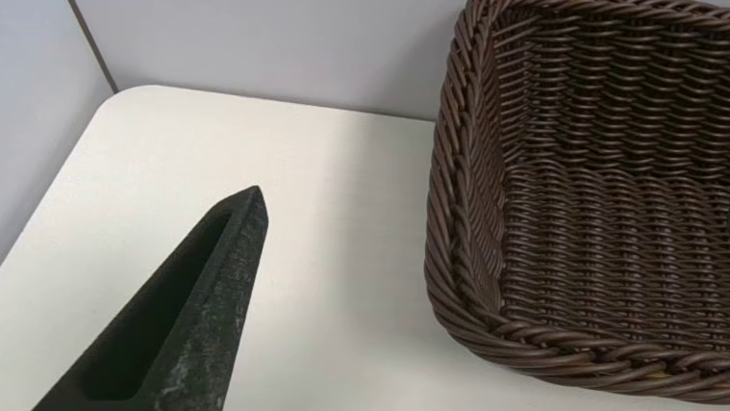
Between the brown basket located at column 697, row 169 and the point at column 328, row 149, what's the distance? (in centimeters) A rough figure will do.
Measured in 3D, the distance from the brown basket located at column 697, row 169 to the point at column 328, row 149 is 22cm.

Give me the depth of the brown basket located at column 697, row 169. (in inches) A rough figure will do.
The brown basket located at column 697, row 169 is at a depth of 13in.

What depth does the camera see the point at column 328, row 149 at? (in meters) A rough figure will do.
The point at column 328, row 149 sits 0.38m from the camera.

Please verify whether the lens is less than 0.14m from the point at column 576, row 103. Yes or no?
no

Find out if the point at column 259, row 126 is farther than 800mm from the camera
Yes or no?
no

